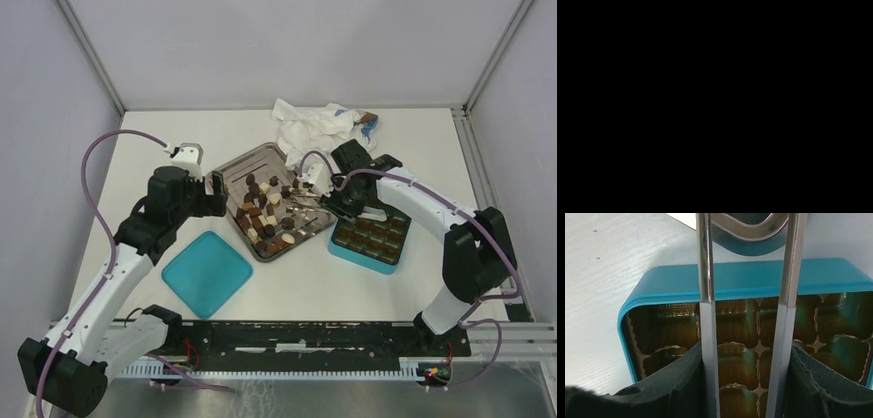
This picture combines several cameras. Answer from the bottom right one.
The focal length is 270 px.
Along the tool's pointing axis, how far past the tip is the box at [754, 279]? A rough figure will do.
5 cm

